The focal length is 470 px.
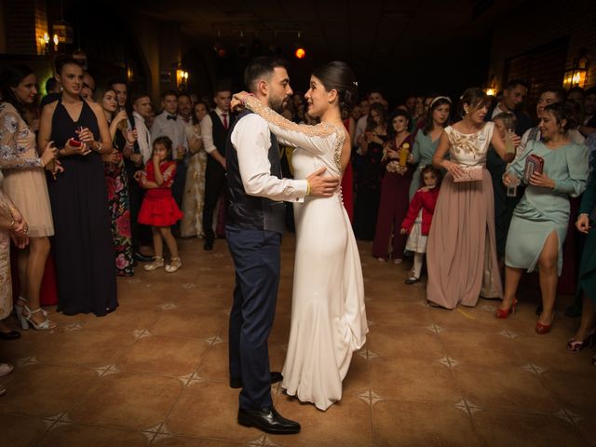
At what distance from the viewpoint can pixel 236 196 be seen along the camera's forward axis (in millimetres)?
2055

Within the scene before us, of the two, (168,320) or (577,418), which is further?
(168,320)

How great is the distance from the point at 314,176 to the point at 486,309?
2.34 meters

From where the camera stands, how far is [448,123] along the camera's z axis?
454cm

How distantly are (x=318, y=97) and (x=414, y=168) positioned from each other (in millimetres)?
2684

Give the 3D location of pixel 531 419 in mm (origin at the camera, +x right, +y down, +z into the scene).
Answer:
(1156, 971, 2314)

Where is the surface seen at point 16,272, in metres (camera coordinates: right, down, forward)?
(-2.01, 0.35, 3.33)

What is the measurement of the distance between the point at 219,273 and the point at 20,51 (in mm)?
4812

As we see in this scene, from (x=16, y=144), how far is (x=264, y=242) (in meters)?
1.94

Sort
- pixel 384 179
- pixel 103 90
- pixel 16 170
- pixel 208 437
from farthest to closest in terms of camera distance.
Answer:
pixel 384 179, pixel 103 90, pixel 16 170, pixel 208 437

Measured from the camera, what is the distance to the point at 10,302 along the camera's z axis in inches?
98.7

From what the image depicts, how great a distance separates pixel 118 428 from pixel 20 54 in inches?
247

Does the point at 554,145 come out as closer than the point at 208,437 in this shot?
No

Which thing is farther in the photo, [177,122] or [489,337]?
[177,122]

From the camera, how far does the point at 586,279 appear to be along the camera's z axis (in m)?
2.96

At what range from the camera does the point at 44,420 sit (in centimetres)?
221

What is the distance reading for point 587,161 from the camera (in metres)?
3.12

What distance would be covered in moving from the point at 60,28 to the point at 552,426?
7.06 meters

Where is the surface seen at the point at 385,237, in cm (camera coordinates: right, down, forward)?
(91, 15, 489)

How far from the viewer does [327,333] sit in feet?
7.28

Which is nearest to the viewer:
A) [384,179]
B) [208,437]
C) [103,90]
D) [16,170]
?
[208,437]

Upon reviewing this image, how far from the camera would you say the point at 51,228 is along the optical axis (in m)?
3.15

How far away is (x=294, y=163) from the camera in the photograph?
87.9 inches
